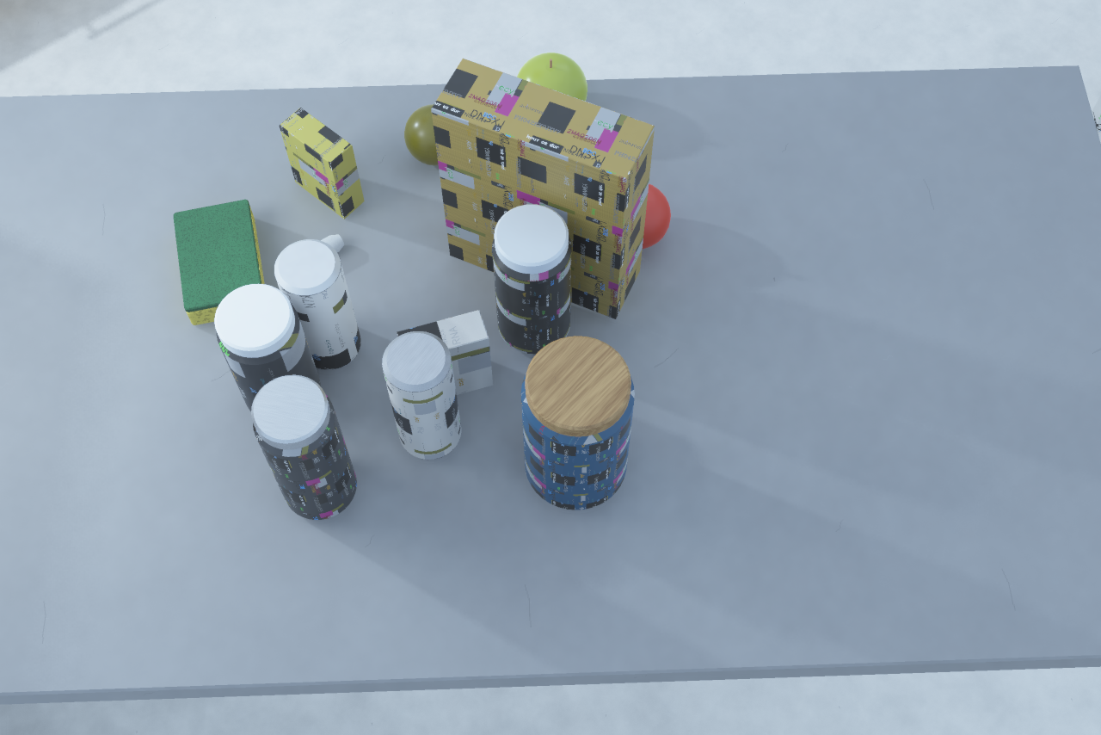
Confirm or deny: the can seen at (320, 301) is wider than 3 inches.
No.
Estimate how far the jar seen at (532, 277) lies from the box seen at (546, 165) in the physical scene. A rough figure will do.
4 inches.
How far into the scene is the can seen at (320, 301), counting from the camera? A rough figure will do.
42 inches.
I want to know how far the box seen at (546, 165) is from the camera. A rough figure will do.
41 inches.
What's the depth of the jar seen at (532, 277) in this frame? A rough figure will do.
42 inches.
